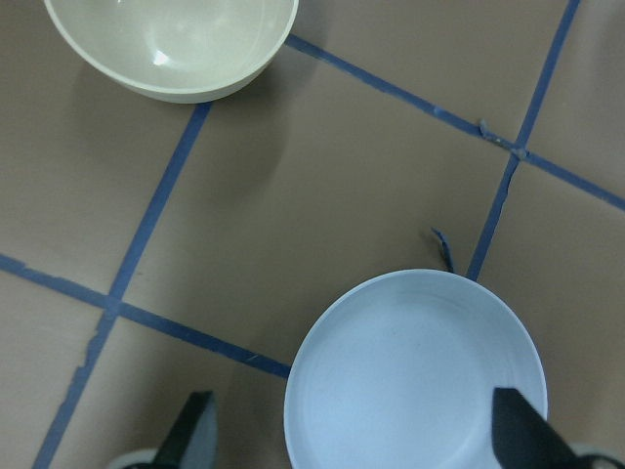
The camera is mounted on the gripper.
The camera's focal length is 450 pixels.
Q1. What's the z-distance of the spot at pixel (595, 171) from the camera? Use a full sentence.
A1. Looking through the camera, the spot at pixel (595, 171) is about 39.5 cm away.

Q2. depth of the spot at pixel (268, 259)
Use a full sentence.
A2. Relative to the camera, the spot at pixel (268, 259) sits at a depth of 33.9 cm.

Q3. Tell me the distance from the viewpoint to the spot at pixel (343, 81). Use a full sentence.
A3. Along the camera's viewing axis, the spot at pixel (343, 81) is 36.0 cm out.

Q4. Can you measure the spot at pixel (481, 384) to the spot at pixel (595, 171)? Use a full sentence.
A4. The straight-line distance between the spot at pixel (481, 384) and the spot at pixel (595, 171) is 21.0 cm.

Q5. From the camera's point of view, is the spot at pixel (146, 264) more than 10 cm away? Answer yes or no.
A5. Yes.

Q6. depth of the spot at pixel (289, 258)
Use a full sentence.
A6. The photo places the spot at pixel (289, 258) at a depth of 34.2 cm.

Q7. Distance of the spot at pixel (343, 81) relative to the spot at pixel (146, 264)? Use a full sentence.
A7. A straight line from the spot at pixel (146, 264) to the spot at pixel (343, 81) would be 20.5 cm long.

Q8. Depth of the spot at pixel (361, 347) from the viewer? Use a full sentence.
A8. The z-distance from the camera to the spot at pixel (361, 347) is 34.6 cm.

